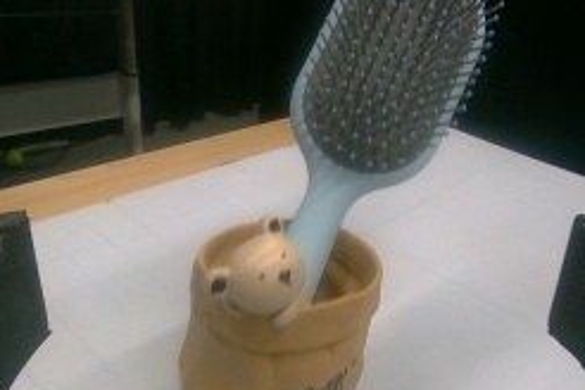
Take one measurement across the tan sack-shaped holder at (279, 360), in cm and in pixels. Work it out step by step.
Physical size ≈ 7.4 cm
Edge pixels: (189, 326), (363, 353)
Apparent size = √((363 − 189)² + (353 − 326)²) = 176 px
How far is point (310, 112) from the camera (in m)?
0.228
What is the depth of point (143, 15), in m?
1.986
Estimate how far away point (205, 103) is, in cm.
244.9
